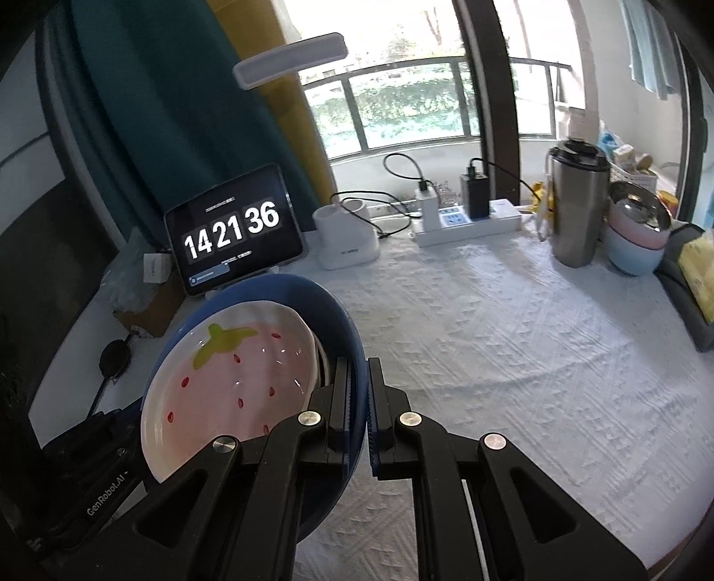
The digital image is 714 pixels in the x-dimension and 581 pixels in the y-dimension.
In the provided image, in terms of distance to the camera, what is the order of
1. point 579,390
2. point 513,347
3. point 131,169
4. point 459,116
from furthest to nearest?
point 459,116 > point 131,169 > point 513,347 > point 579,390

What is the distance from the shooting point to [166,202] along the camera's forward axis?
46.0 centimetres

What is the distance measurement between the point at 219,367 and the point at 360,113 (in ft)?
6.30

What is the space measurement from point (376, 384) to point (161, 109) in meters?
0.56

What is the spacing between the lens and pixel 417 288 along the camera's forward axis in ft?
1.14

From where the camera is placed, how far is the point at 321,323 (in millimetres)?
139

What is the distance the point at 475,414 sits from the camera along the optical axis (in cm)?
20.8

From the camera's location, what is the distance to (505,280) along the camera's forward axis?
1.018ft

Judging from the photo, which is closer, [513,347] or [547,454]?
[547,454]

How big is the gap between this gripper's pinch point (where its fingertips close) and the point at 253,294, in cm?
8.7

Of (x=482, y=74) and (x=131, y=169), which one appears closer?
(x=482, y=74)

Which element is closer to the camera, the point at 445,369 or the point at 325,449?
the point at 325,449

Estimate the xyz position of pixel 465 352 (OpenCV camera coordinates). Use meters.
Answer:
(0.115, 0.061, 0.258)

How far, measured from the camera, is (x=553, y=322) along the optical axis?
0.24 meters

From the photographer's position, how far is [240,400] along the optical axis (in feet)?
0.51

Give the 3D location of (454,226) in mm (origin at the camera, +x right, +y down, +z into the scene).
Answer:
(152, -97, 384)

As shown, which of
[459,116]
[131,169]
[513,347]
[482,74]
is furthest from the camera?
[459,116]

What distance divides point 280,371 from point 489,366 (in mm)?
196

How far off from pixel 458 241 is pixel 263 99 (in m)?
0.37

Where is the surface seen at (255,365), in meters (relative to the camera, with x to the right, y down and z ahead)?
(-0.059, 0.046, 0.161)

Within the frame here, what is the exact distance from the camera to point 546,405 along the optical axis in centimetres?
18.7

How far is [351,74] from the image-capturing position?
1.39 metres

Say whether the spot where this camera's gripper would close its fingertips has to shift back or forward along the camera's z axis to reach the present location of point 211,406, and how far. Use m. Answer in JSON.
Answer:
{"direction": "forward", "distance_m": 0.022}

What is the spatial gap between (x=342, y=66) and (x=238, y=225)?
62.85 inches

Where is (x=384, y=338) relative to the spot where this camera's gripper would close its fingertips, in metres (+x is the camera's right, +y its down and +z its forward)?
(0.036, 0.015, 0.172)

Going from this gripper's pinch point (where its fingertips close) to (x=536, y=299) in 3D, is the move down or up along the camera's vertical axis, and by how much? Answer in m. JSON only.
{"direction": "up", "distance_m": 0.027}

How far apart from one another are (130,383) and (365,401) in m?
0.45
